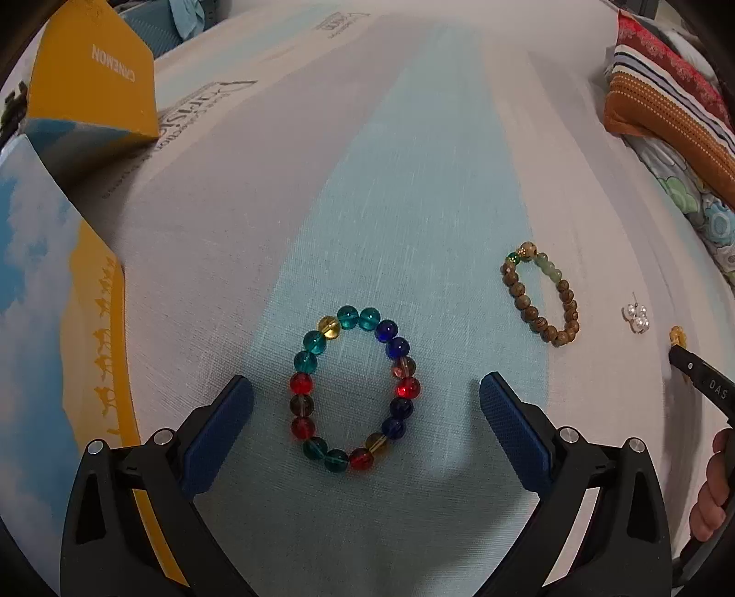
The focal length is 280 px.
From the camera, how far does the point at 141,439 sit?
9.5 cm

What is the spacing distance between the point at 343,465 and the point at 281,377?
0.152 feet

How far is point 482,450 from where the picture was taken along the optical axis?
109 millimetres

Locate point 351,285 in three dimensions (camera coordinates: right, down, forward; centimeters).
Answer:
(-0.7, -0.8, 14.0)

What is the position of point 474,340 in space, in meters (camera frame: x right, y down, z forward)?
(0.054, 0.019, 0.132)

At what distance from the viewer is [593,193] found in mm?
226

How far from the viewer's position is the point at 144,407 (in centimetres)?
10.2

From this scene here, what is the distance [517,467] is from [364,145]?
227 mm

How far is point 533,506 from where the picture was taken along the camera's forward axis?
0.312 feet

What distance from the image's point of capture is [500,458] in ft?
0.350

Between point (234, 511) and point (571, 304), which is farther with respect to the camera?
point (571, 304)

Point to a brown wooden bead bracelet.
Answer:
(542, 299)

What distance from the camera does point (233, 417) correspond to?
3.58 inches

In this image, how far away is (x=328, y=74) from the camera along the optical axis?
0.290 meters

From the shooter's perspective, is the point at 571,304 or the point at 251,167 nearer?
the point at 571,304

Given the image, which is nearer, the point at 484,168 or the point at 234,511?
the point at 234,511

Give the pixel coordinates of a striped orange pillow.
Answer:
(671, 87)

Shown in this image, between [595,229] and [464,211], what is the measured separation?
0.490 feet

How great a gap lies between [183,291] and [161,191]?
106 mm
